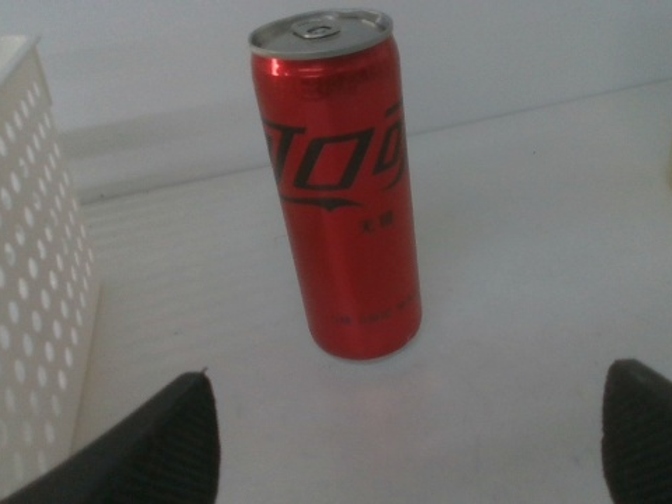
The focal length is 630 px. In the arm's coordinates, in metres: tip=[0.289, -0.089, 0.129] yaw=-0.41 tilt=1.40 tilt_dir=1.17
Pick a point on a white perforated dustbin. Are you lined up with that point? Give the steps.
White perforated dustbin: pixel (2, 280)
Spot straight below the gripper: below the image
Error right in the image ≈ -0.144 m
Error up in the image ≈ 0.106 m
Image right, in the arm's axes = (cos(yaw), sin(yaw)) = (cos(-0.41), sin(-0.41)) = (0.917, -0.399)
Image up, in the arm's axes = (-sin(yaw), cos(yaw)) = (0.399, 0.917)
Move = error right × image right + error up × image up = -0.144 × (0.917, -0.399) + 0.106 × (0.399, 0.917) = (-0.090, 0.155) m
New position = tip + move = (0.289, -0.089) + (-0.090, 0.155) = (0.199, 0.066) m
Distance to move = √((-0.090)² + 0.155²) = 0.179 m
Lined up (within 0.02 m)? 0.179 ≥ 0.02, so no
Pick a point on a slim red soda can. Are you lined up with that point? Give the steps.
Slim red soda can: pixel (342, 182)
Spot straight below the gripper: below the image
Error right in the image ≈ -0.021 m
Error up in the image ≈ 0.125 m
Image right, in the arm's axes = (cos(yaw), sin(yaw)) = (cos(-0.41), sin(-0.41)) = (0.917, -0.399)
Image up, in the arm's axes = (-sin(yaw), cos(yaw)) = (0.399, 0.917)
Move = error right × image right + error up × image up = -0.021 × (0.917, -0.399) + 0.125 × (0.399, 0.917) = (0.031, 0.123) m
New position = tip + move = (0.289, -0.089) + (0.031, 0.123) = (0.320, 0.034) m
Distance to move = √(0.031² + 0.123²) = 0.127 m
Lined up (within 0.02 m)? 0.127 ≥ 0.02, so no
